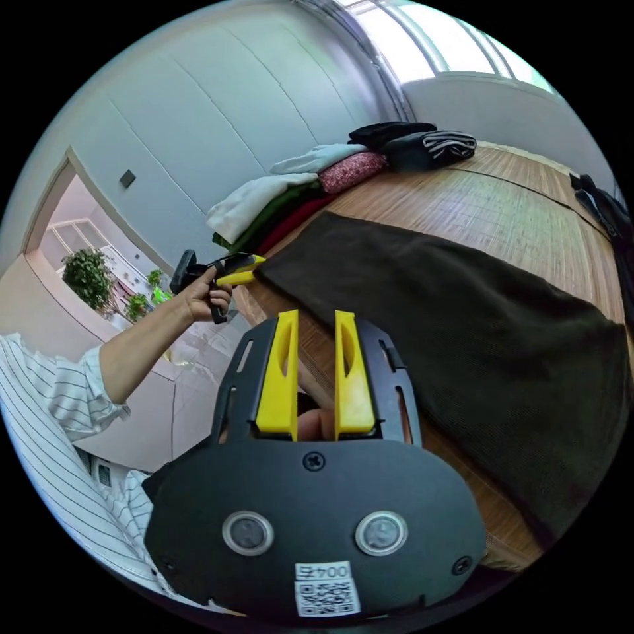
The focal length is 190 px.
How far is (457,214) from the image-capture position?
0.347 m

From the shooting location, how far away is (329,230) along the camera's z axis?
1.640ft

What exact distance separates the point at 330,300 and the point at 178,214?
5.349 feet

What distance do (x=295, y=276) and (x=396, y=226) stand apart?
0.977 ft

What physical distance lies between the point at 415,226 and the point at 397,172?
0.517 metres

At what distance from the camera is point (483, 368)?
165 millimetres

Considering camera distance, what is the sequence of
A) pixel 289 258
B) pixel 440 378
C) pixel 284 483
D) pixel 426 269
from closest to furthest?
pixel 284 483
pixel 440 378
pixel 426 269
pixel 289 258

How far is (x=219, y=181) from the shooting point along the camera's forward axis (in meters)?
1.130

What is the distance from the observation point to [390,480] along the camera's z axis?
39 mm

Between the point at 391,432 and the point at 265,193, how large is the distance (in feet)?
2.467

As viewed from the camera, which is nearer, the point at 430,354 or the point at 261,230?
the point at 430,354

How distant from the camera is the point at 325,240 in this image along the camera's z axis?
1.569ft

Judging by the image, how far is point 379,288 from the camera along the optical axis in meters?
0.309

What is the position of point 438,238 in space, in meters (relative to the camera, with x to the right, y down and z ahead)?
(0.236, -0.168, 0.300)

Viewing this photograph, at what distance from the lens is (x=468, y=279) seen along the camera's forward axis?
0.228 meters

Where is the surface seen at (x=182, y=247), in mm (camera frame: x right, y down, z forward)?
(-1182, -658, 1264)

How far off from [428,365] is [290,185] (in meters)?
0.716

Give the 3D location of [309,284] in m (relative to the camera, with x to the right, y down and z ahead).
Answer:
(-0.022, -0.087, 0.402)

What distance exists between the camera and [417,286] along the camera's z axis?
271mm

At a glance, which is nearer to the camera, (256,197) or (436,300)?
(436,300)

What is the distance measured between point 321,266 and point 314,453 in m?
0.414

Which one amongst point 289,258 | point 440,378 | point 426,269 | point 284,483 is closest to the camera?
point 284,483

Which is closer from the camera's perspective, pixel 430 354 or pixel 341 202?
pixel 430 354
